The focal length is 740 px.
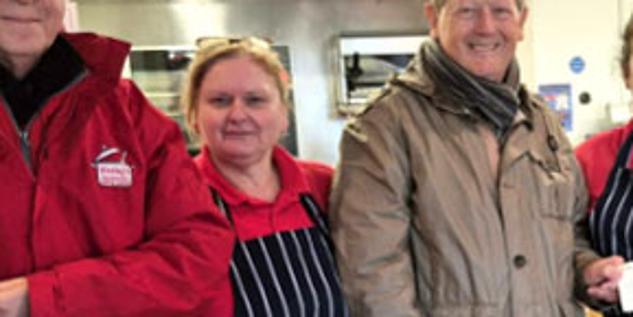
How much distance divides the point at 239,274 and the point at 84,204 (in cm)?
32

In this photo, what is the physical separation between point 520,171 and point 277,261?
495mm

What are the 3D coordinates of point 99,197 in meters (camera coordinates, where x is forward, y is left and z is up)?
(1.11, 0.31, -0.06)

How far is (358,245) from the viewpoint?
54.1 inches

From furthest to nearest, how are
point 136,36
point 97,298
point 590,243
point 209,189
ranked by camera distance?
point 136,36 > point 590,243 > point 209,189 > point 97,298

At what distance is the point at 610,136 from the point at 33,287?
125cm

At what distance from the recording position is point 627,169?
1547mm

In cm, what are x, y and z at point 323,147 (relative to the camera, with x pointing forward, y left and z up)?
(318, -3, 5)

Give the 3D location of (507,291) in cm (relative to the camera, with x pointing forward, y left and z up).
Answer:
(135, -36, -25)

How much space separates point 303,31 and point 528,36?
126 cm

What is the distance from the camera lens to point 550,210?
142 cm

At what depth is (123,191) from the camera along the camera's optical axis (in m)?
1.14

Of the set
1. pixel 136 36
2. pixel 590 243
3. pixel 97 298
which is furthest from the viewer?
pixel 136 36

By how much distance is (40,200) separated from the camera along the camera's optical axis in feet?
3.50

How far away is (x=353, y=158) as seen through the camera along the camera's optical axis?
144 cm

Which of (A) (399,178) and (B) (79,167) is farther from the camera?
(A) (399,178)

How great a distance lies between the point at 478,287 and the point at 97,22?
2165 mm

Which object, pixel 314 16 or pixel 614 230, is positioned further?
pixel 314 16

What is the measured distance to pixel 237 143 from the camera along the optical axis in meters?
1.39

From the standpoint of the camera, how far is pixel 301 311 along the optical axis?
131 centimetres

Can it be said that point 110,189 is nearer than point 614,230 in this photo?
Yes

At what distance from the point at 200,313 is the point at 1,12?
51 centimetres

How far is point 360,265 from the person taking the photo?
4.49 ft
